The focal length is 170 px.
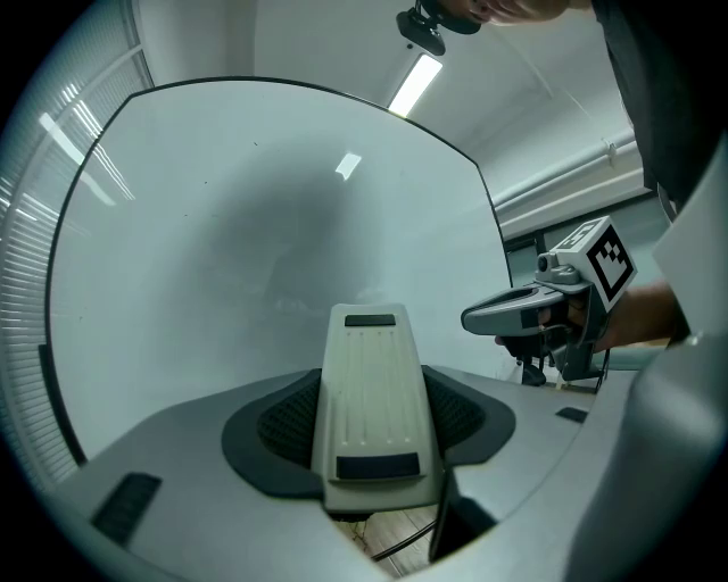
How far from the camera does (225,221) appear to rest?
180 millimetres

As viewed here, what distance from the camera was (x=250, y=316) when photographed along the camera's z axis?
184mm

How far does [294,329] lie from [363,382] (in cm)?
15.8

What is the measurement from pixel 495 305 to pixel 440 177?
0.446 m

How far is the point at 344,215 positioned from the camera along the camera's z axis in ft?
0.853

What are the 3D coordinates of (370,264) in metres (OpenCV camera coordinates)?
(0.007, -0.038, 0.269)

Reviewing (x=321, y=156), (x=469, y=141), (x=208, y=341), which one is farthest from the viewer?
(x=469, y=141)

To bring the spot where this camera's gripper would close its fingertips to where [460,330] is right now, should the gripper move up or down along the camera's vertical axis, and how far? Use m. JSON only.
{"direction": "down", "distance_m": 0.041}

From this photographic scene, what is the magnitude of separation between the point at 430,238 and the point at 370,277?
17.9cm

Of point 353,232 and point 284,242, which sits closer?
point 284,242

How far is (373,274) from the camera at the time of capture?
0.269m

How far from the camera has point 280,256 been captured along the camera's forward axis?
0.687 feet

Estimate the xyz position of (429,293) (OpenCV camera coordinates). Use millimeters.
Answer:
(123, 10, 320)

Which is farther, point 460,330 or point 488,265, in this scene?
point 488,265

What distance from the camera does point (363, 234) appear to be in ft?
0.888

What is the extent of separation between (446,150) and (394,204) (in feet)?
1.490

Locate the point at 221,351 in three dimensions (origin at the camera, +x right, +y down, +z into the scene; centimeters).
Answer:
(-17.1, 7.5, 16.1)

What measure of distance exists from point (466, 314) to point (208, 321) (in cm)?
29.3

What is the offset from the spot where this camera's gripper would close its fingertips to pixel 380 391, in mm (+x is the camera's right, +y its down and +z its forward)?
(-1, -6, -38)

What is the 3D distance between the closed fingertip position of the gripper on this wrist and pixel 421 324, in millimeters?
212

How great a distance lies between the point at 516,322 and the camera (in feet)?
0.395

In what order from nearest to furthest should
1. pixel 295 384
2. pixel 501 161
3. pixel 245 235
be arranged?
pixel 295 384 < pixel 245 235 < pixel 501 161

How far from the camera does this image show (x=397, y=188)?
12.84 inches

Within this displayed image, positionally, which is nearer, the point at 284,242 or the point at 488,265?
the point at 284,242

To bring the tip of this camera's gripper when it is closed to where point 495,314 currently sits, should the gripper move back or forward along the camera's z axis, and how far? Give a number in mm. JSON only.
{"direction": "forward", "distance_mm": 27}

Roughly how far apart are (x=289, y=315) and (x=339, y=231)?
142 mm

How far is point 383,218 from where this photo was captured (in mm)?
295
